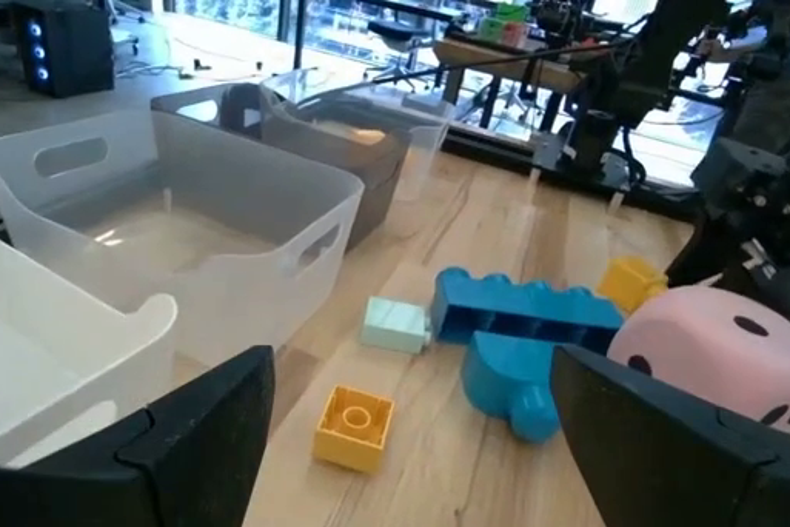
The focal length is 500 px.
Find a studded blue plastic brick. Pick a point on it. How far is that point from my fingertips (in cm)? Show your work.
Where the fingertips would meet: pixel (421, 369), depth ~ 11.0 cm
Studded blue plastic brick: pixel (507, 361), depth ~ 28.2 cm
Ahead = object depth - fingertip depth = 28.2 - 11.0 = 17.2 cm
Right of the fingertips ~ 6.4 cm
Down from the fingertips ~ 2.6 cm
Total distance = sqrt(ahead**2 + right**2 + down**2) = sqrt(17.2**2 + 6.4**2 + 2.6**2) = 18.5 cm
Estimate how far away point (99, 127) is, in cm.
34.8
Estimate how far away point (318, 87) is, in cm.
63.3
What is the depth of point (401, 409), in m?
0.28
